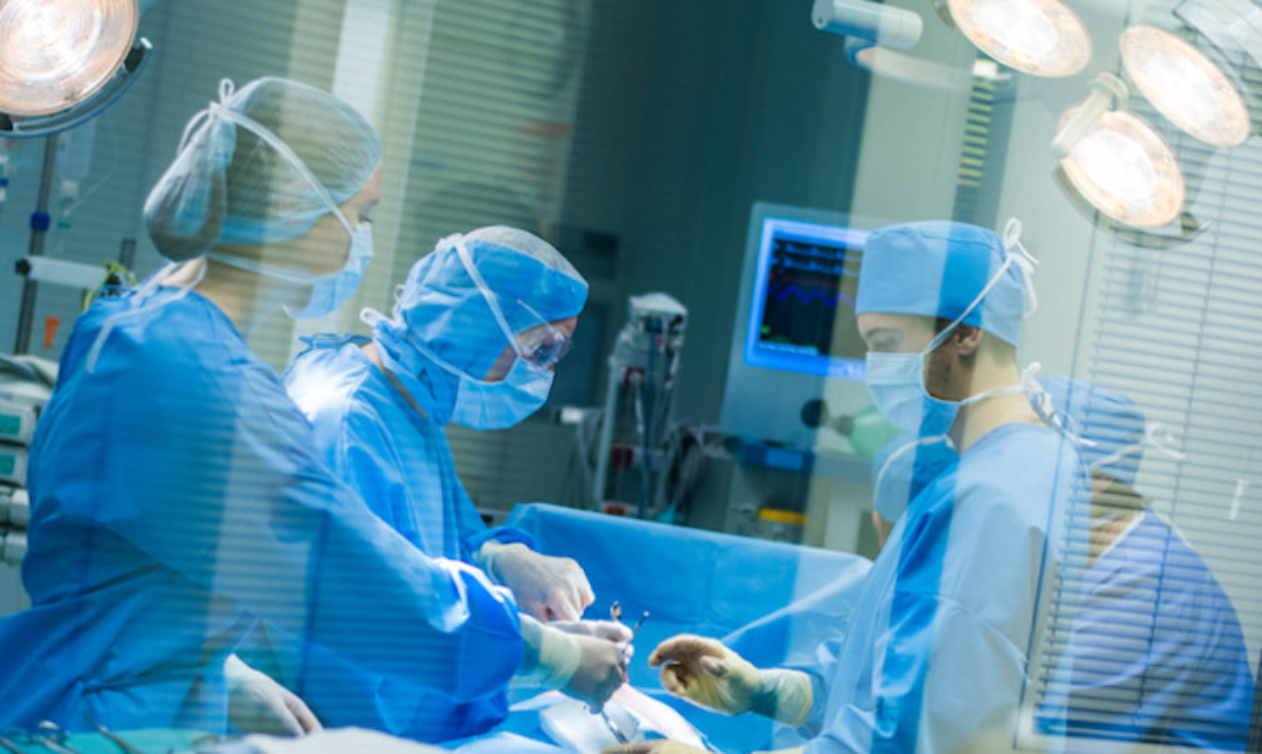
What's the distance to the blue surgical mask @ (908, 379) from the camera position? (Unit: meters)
1.991 meters
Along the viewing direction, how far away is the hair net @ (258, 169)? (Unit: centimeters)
161.3 centimeters
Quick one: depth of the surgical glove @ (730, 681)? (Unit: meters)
1.989 meters
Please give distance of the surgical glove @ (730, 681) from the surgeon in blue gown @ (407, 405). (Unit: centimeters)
53.1 centimeters
